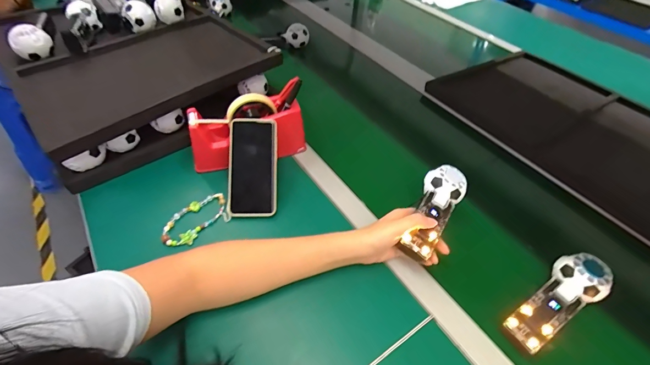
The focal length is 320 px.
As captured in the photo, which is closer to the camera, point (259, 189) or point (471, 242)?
point (259, 189)

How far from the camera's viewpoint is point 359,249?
1.412 ft

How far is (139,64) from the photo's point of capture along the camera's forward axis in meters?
0.710

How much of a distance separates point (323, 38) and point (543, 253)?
1209 millimetres

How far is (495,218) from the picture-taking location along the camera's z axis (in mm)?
576

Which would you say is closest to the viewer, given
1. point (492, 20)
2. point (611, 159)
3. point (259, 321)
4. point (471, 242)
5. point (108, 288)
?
point (108, 288)

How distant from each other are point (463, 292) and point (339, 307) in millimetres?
268

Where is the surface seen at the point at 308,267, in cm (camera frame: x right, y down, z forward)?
(-2.2, 11.4, 42.6)

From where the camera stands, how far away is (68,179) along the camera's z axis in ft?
1.697

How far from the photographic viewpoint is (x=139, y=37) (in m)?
0.698

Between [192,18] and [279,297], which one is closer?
[279,297]

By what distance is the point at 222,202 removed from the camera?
52.7 centimetres

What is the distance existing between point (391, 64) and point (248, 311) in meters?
1.849

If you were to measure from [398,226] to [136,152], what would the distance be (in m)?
0.485

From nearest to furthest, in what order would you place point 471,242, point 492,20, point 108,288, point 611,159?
point 108,288 < point 471,242 < point 611,159 < point 492,20

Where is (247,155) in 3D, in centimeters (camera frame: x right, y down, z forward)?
(-12.9, -4.4, 53.1)

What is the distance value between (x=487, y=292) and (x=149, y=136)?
0.668 metres

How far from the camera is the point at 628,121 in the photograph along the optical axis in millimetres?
765

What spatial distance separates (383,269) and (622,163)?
0.632 metres

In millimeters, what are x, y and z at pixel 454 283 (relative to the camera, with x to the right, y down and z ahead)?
(235, 184, 580)

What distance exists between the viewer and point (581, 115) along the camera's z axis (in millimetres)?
780

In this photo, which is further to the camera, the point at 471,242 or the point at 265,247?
the point at 471,242

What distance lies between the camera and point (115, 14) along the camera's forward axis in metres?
0.712
